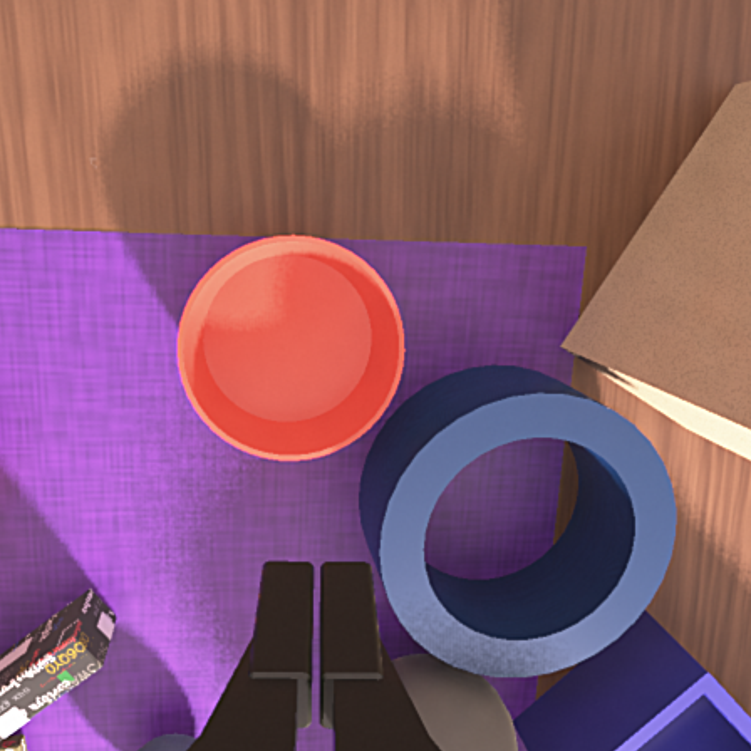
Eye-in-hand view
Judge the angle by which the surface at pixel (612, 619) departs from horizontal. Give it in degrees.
0 deg

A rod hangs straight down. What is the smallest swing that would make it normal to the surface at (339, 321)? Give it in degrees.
0 deg

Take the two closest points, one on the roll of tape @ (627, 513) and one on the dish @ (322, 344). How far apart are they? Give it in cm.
1.2 cm

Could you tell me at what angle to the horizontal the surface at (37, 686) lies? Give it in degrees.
0 deg

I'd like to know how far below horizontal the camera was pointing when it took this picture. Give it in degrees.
74 deg

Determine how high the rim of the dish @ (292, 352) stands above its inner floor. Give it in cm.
2.3 cm

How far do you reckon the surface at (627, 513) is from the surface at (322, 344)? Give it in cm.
12.5 cm

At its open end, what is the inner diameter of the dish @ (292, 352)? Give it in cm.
7.3 cm

